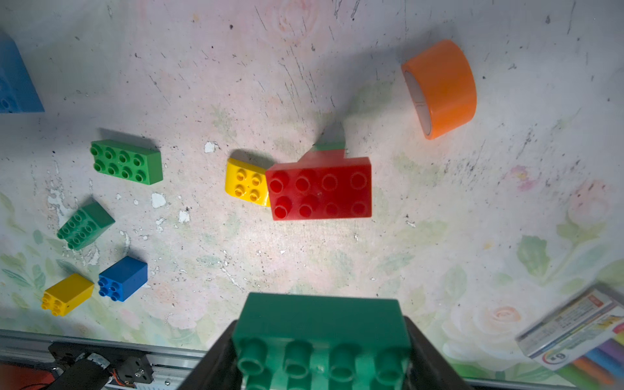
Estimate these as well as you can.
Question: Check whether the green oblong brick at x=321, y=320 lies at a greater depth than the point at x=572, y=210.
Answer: nope

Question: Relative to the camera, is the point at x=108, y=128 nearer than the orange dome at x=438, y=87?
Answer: nope

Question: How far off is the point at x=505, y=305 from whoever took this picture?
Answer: 25 cm

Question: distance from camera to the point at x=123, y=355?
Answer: 38 cm

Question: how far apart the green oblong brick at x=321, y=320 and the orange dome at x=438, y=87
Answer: 16 cm

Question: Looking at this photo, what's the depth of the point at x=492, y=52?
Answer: 18 cm

